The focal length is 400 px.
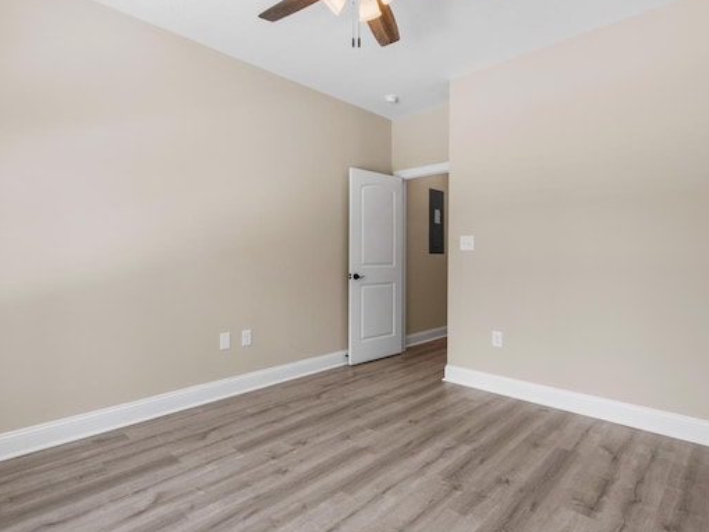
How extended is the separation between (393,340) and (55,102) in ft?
11.5

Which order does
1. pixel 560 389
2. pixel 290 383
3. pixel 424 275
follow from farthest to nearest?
pixel 424 275 → pixel 290 383 → pixel 560 389

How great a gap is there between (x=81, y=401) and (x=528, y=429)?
109 inches

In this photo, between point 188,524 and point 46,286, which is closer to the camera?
point 188,524

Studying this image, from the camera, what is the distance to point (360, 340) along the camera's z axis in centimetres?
407

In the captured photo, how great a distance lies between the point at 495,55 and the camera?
3.08 metres

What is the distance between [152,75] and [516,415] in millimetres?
3425

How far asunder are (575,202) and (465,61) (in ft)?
4.65

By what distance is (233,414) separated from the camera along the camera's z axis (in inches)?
111

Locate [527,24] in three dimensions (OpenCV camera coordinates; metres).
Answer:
(1.17, -1.64, 2.67)

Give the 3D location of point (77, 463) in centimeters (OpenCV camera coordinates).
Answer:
(-148, 105, 217)

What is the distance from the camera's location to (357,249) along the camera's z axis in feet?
13.2

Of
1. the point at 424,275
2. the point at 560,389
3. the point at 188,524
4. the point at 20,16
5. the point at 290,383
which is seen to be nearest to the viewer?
the point at 188,524

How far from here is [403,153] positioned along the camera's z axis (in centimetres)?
446

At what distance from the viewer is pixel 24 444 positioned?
88.7 inches

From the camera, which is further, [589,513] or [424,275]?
[424,275]

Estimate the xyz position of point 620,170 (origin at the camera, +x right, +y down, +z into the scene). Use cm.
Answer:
(178, -64, 266)

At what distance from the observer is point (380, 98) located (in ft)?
12.8

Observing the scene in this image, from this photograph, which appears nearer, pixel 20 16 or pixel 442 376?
pixel 20 16

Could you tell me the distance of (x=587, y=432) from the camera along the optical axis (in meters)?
2.53

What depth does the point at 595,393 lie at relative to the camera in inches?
109

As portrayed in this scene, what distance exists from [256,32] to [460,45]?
1.48 metres

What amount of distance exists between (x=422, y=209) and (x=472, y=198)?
1650 millimetres
